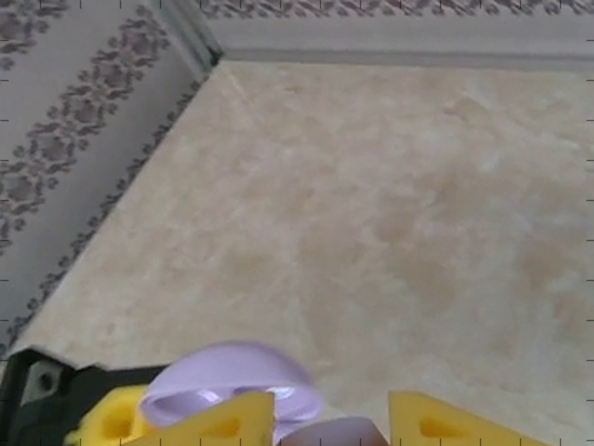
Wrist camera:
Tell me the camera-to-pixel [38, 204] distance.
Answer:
79.6 centimeters
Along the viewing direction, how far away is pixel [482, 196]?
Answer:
57.8 centimeters
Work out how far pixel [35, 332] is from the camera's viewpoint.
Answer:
72.1 centimeters
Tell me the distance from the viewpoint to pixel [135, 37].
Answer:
85.9 centimeters
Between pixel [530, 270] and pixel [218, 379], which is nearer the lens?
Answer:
pixel [218, 379]
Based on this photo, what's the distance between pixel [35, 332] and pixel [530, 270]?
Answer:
49.9 centimeters
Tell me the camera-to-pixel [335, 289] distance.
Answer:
59.0 centimeters
